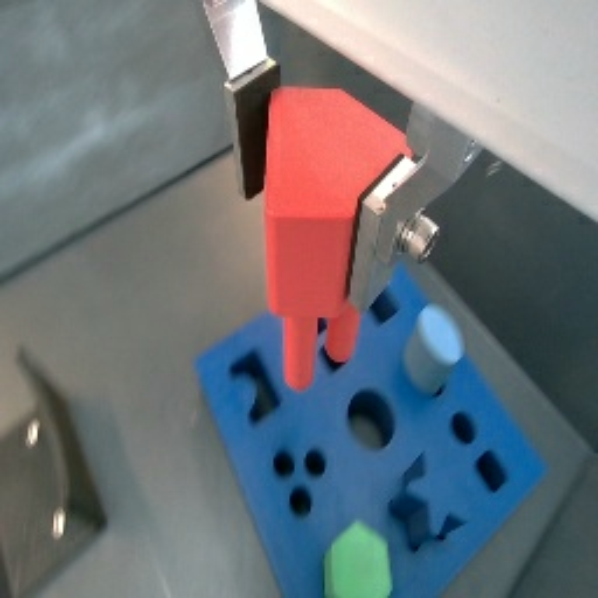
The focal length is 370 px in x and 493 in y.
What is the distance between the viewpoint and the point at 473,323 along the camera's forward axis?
0.42 metres

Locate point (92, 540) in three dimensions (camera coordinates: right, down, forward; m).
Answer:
(-0.177, 0.161, 0.320)

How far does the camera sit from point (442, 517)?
244 mm

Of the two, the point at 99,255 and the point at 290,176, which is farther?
the point at 99,255

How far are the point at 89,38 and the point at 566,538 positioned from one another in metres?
0.65

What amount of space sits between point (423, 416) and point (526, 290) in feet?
0.51

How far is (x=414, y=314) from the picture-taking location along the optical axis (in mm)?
371

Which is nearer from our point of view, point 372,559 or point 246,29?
point 246,29

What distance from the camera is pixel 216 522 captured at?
33.0cm

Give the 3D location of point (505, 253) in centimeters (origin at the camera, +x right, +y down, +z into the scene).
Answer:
(22.3, -3.6, 37.7)

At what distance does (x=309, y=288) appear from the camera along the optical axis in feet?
0.42

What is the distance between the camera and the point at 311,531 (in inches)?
11.19

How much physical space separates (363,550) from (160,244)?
0.36 meters

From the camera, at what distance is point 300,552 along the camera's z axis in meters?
0.28

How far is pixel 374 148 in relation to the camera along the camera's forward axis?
12.0cm

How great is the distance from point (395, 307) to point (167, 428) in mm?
251

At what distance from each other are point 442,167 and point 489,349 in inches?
14.67

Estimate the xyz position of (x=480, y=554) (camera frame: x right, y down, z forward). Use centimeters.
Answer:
(16.8, 17.2, 32.3)

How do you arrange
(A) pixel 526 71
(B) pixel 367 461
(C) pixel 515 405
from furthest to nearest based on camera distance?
(C) pixel 515 405
(B) pixel 367 461
(A) pixel 526 71

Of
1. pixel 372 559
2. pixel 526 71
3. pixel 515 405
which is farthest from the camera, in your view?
pixel 515 405

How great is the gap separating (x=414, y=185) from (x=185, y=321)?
0.35 metres

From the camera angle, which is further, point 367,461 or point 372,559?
point 367,461

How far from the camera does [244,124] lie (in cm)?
14.2
